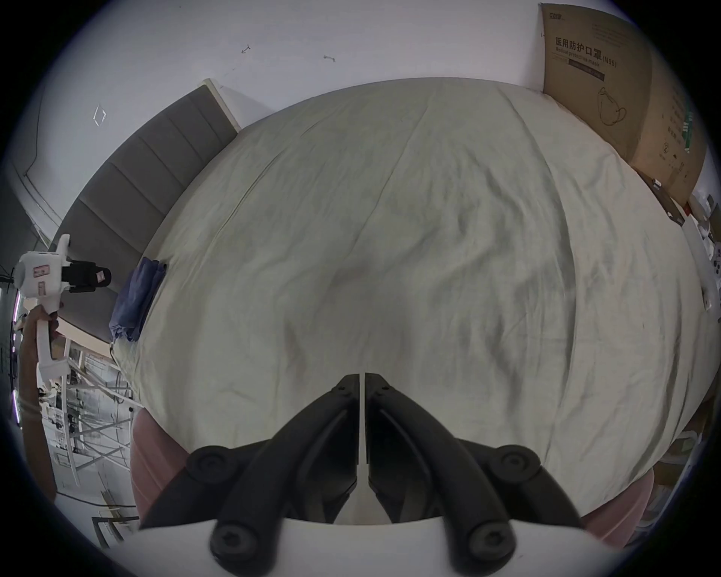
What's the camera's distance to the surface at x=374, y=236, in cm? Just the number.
20.9

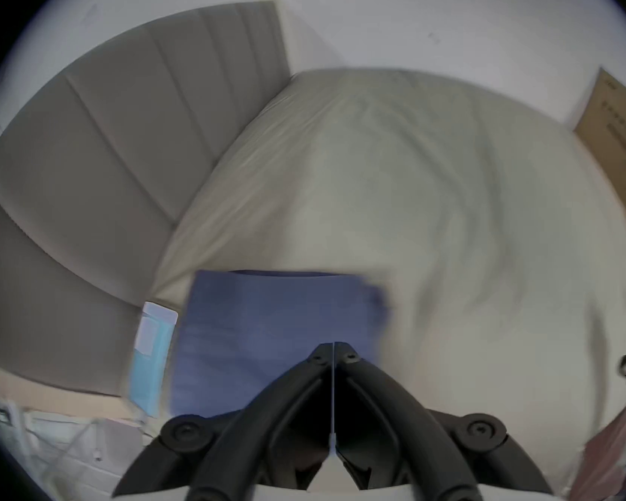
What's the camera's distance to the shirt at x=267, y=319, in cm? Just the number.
20.2

